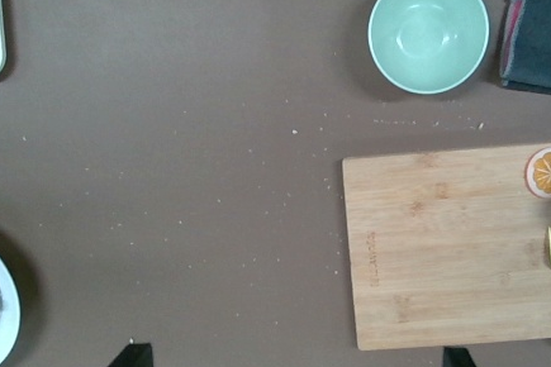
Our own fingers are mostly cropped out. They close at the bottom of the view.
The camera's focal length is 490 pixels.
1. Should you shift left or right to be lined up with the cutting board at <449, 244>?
right
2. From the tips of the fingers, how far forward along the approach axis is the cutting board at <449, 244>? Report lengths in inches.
about 15.6 inches
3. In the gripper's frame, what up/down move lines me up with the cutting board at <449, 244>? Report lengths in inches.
2.4 inches down
